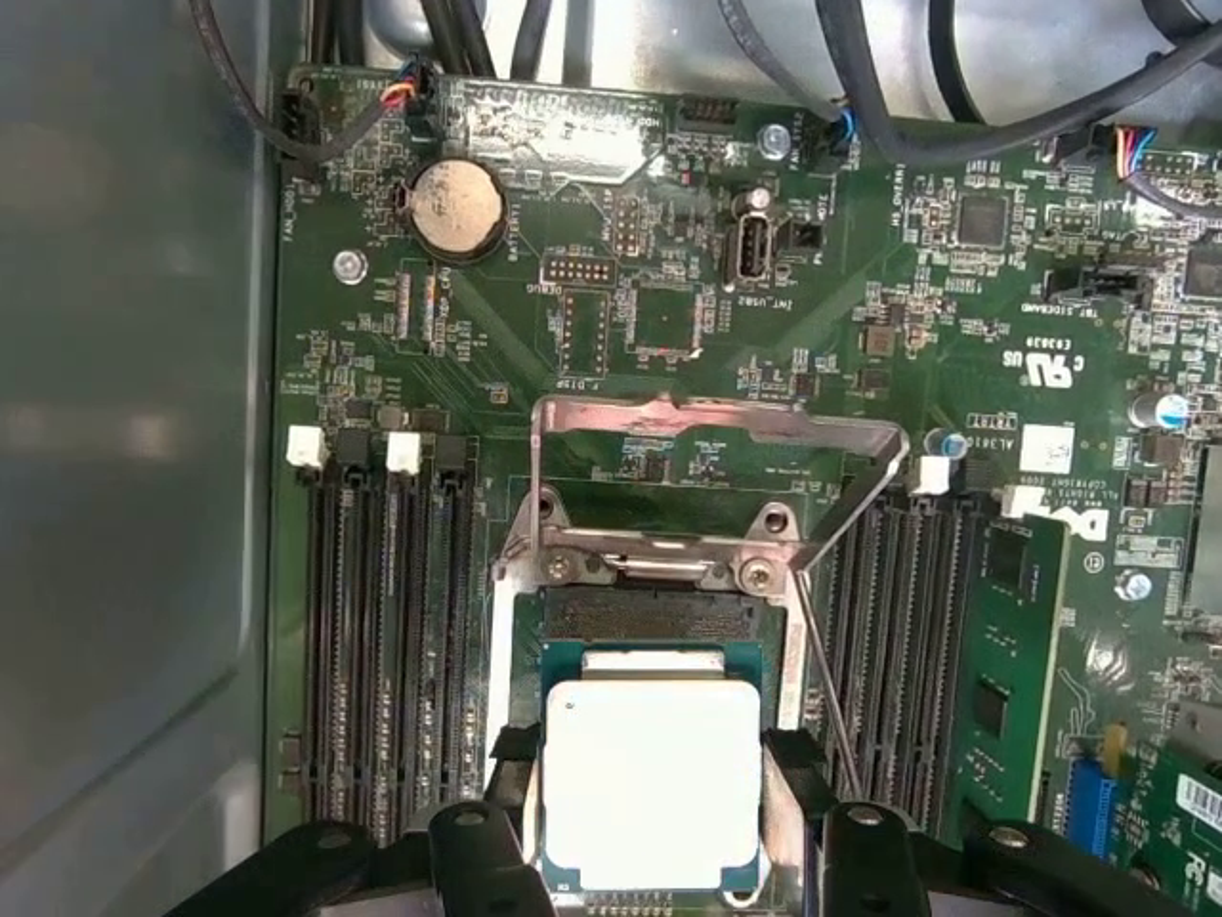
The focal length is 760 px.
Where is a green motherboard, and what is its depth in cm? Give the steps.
Location: (642, 253)
Opposite edges: (288, 457), (1203, 477)
Apparent size = sqrt((1203 - 288)^2 + (477 - 457)^2) = 915 px
Real size: about 22.0 cm
Distance from the camera = focal length * real size / apparent size = 760 * 22.0 / 915 = 18.3 cm
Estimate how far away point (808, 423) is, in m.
0.182
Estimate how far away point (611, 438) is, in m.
0.180
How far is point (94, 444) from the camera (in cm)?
11.3
